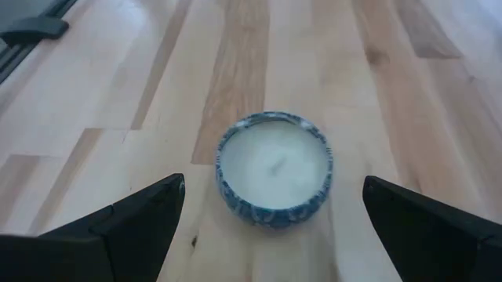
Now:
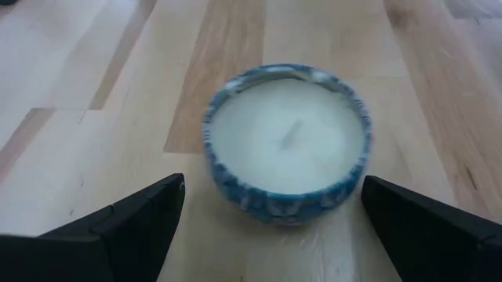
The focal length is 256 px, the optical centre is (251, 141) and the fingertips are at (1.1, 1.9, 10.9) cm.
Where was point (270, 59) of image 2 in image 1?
[271, 93]
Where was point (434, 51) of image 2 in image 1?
[400, 85]
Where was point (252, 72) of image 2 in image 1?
[256, 115]
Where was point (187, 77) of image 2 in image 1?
[207, 104]
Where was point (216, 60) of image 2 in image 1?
[229, 91]
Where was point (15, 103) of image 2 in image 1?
[71, 124]
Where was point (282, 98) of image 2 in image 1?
[276, 135]
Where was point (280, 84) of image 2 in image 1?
[276, 124]
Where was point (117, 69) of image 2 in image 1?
[150, 96]
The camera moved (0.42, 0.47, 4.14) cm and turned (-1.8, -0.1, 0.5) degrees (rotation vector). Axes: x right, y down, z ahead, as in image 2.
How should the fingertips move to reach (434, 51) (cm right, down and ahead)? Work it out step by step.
Same point in image 1: (400, 85)
Lens distortion: small
Corrected for the turn = (400, 85) rotated by (1.8, 0.1, -0.5) degrees = (401, 75)
Disparity in x = 401 - 434 = -33 px
Pixels from centre = 401 - 251 = 150 px
Depth = (focal length · move right - pixels from centre · move ahead) / disparity = (256 · 0.42 - 150 · 4.14) / (-33) = (107.52 - 621) / (-33) = -513.48 / (-33) = 15.6 cm
Right of the camera ≈ 11.4 cm
Down from the camera ≈ -5.6 cm
Offset = (right, down, depth) - fingertips = (11.4, -5.6, 15.6) - (1.1, 1.9, 10.9) = (10.3, -7.5, 4.7) cm
If I closed now, would that point be between the fingertips? no
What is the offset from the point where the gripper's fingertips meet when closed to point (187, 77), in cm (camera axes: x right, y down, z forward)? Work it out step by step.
Same point in image 1: (207, 104)
Lens distortion: small
Corrected for the turn = (207, 104) rotated by (1.8, 0.1, -0.5) degrees = (207, 96)
Disparity in x = 207 - 187 = 20 px
Pixels from centre = 207 - 251 = -44 px
Depth = (focal length · move right - pixels from centre · move ahead) / disparity = (256 · 0.42 - (-44) · 4.14) / 20 = (107.52 - (-182.16)) / 20 = 289.68 / 20 = 14.5 cm
Right of the camera = (x - centre x) · depth / focal length = (187 - 251) · 14.5 / 256 = -3.6 cm
Down from the camera = (y - centre y) · depth / focal length = (77 - 141) · 14.5 / 256 = -3.6 cm
Offset = (right, down, depth) - fingertips = (-3.6, -3.6, 14.5) - (1.1, 1.9, 10.9) = (-4.7, -5.5, 3.6) cm
If I closed now, would that point be between the fingertips? no
